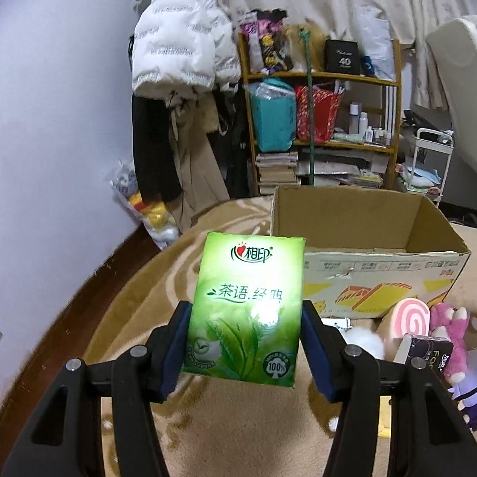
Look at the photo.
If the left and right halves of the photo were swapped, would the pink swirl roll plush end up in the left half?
yes
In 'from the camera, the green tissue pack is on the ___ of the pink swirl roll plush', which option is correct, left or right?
left
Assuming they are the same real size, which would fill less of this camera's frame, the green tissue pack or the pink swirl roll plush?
the pink swirl roll plush
